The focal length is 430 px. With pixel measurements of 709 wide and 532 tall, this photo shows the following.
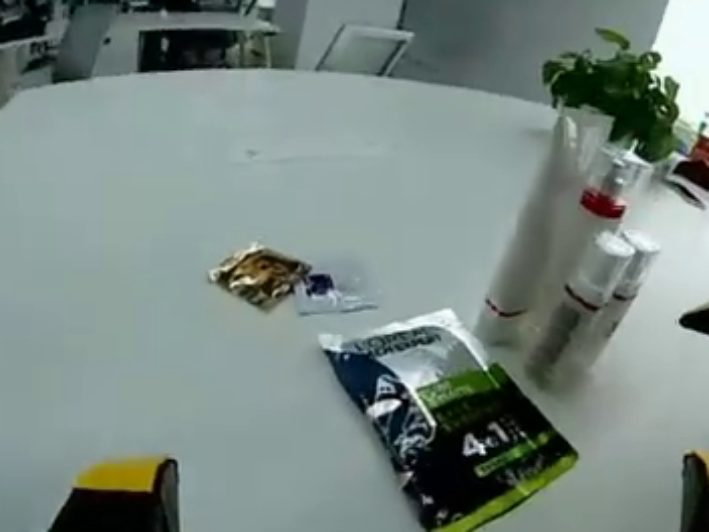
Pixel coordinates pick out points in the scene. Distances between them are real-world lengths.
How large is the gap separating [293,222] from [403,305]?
15.1cm

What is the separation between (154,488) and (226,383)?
0.576 ft

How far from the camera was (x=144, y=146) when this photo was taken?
1.751 feet

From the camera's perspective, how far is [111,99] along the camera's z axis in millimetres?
700

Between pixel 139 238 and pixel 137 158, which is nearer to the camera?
pixel 139 238

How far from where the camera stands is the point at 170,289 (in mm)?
320

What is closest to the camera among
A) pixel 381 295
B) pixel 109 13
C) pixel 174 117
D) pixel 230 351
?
pixel 230 351

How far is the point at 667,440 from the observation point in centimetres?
24.9

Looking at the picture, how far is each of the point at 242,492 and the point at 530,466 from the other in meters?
0.172

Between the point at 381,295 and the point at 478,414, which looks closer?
the point at 478,414

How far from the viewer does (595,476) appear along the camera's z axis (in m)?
0.224

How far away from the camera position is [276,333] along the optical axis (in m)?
0.302

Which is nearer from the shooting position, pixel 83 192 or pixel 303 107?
pixel 83 192

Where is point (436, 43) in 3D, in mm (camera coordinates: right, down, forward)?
(622, -1880, 3198)

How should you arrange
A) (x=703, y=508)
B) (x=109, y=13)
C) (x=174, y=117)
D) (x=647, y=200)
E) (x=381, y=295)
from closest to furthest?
(x=703, y=508)
(x=381, y=295)
(x=174, y=117)
(x=647, y=200)
(x=109, y=13)

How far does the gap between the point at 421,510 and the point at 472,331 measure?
0.547ft

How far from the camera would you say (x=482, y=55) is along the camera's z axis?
2.854 m

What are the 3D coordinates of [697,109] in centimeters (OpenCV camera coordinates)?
(187.8, -90.8, 169.2)

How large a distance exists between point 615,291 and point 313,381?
0.215 m

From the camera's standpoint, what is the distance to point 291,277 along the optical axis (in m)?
0.352

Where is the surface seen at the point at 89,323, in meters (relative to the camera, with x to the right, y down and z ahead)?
(-0.201, 0.041, 0.273)

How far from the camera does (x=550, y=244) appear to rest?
0.272 m

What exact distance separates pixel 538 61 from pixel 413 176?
2566 millimetres
